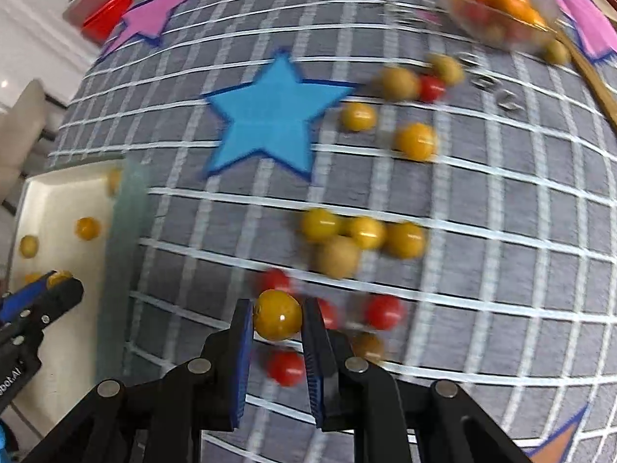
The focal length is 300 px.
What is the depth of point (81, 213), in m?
0.26
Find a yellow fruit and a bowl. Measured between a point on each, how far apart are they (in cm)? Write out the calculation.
Yellow fruit: at (276, 312), depth: about 11.4 cm
Bowl: at (492, 26), depth: about 14.5 cm
Offset across the image: about 25.6 cm
Depth offset = 14.5 - 11.4 = 3.1 cm
Distance = sqrt(offset across the image^2 + depth offset^2) = sqrt(25.6^2 + 3.1^2) = 25.8 cm
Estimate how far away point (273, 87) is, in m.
0.22
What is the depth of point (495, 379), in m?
0.13
